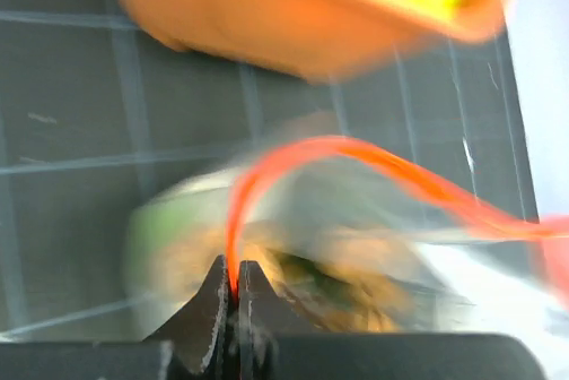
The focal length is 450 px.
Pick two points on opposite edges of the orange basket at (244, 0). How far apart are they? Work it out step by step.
Physical span ≈ 27.5 cm
Opposite edges: (127, 10), (501, 10)
Span in the image = 501 − 127 = 374 px
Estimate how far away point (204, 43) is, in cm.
34.0
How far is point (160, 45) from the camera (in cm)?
36.1
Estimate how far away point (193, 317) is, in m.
0.092
